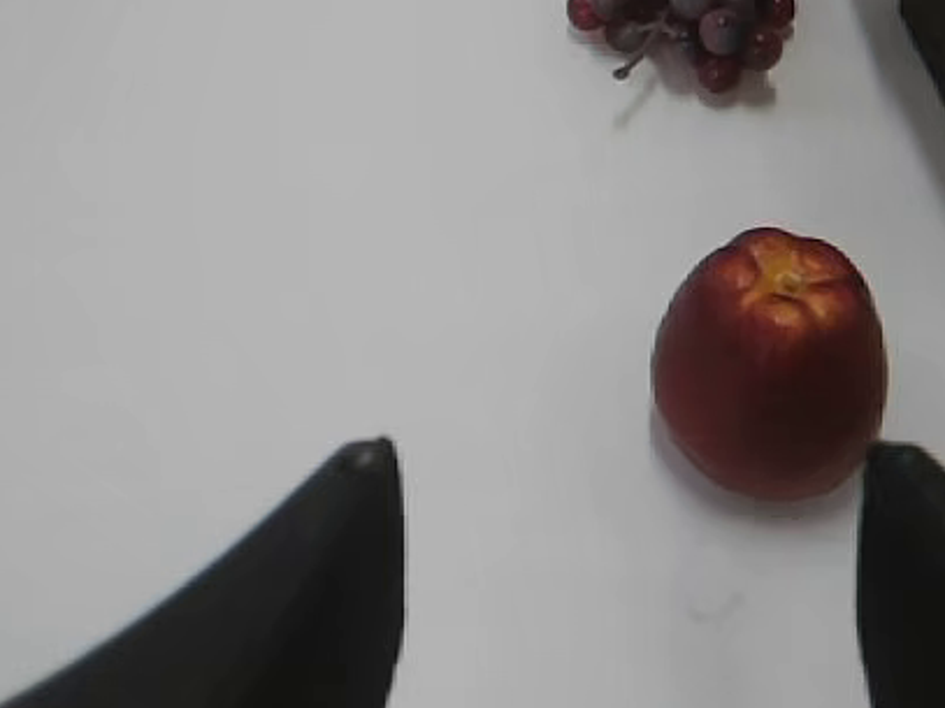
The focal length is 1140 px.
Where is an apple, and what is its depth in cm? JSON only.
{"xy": [769, 354], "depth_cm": 31.0}
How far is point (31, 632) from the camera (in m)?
0.317
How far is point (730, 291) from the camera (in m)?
0.319
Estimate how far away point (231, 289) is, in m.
0.391
